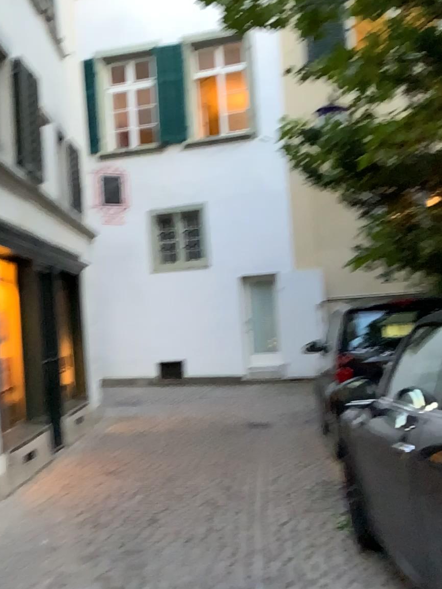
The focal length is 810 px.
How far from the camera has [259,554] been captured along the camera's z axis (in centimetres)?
482

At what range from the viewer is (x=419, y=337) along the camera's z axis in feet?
12.3

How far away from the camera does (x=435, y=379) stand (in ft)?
10.8

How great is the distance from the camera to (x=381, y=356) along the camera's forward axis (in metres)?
4.31

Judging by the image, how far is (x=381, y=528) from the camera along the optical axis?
4.11 metres

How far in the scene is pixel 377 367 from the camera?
14.2ft

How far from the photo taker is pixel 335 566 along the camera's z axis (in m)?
4.52

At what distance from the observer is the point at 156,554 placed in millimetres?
4924
